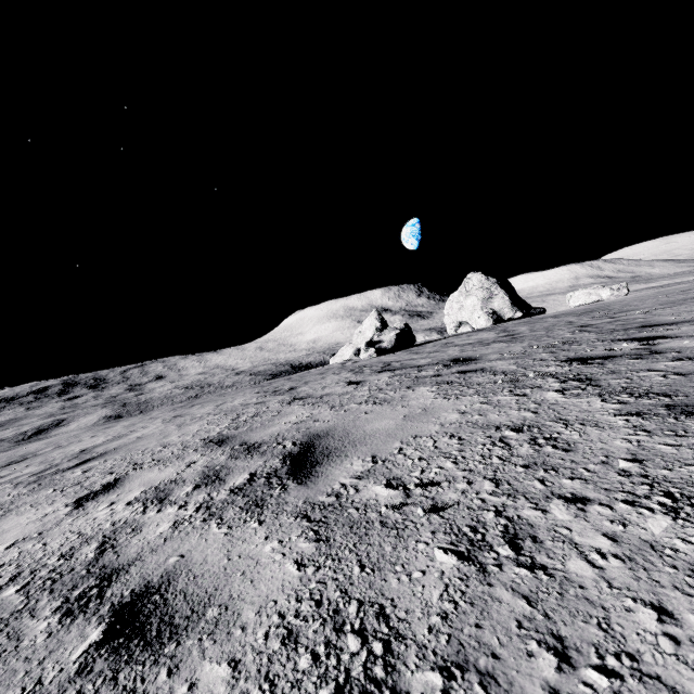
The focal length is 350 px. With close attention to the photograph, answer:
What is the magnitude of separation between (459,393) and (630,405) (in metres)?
1.46

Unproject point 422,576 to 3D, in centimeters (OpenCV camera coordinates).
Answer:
(24, 72, 108)

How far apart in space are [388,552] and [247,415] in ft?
14.8

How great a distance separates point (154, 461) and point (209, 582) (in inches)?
112

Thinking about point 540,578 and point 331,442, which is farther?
point 331,442

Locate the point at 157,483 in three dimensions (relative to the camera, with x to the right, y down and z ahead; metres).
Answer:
(-1.52, 1.09, 2.79)

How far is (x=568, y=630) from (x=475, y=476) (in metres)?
0.81

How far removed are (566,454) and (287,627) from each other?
1.38 m

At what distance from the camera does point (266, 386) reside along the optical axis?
12.0 meters

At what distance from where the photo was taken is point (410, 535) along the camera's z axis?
1.30 m

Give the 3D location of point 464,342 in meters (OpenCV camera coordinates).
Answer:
(3.76, -0.16, 11.10)

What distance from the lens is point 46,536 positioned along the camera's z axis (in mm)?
2215

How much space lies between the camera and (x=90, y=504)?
2.66 meters

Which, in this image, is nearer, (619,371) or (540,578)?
(540,578)

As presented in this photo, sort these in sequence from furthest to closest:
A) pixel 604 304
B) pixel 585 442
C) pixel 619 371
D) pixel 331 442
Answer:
pixel 604 304 > pixel 619 371 > pixel 331 442 > pixel 585 442

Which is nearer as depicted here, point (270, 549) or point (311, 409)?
point (270, 549)

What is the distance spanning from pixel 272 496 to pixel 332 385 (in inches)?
195

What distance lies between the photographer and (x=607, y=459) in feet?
4.91

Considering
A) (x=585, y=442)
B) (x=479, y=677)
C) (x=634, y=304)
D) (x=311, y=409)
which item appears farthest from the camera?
(x=634, y=304)

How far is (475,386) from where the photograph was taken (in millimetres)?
3506

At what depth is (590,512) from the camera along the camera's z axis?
3.92ft

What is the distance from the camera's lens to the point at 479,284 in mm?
31125

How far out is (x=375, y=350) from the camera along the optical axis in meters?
14.9
